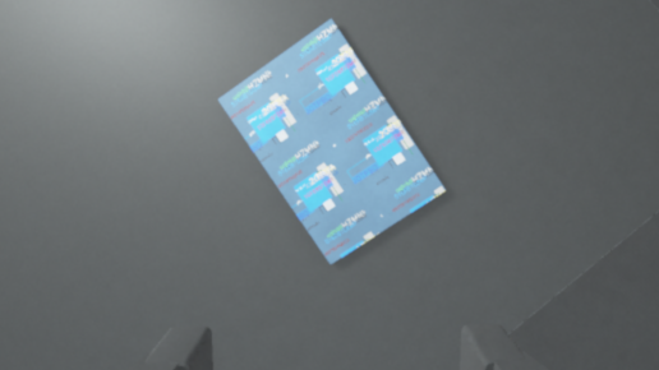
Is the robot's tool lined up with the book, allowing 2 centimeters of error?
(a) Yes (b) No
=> (b)
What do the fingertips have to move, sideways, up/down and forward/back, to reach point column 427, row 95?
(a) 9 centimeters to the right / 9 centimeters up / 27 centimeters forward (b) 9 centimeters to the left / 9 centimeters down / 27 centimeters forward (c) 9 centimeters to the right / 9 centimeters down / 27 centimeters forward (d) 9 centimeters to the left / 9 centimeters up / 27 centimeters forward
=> (a)
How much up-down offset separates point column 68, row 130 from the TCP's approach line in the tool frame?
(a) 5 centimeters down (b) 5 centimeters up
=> (b)
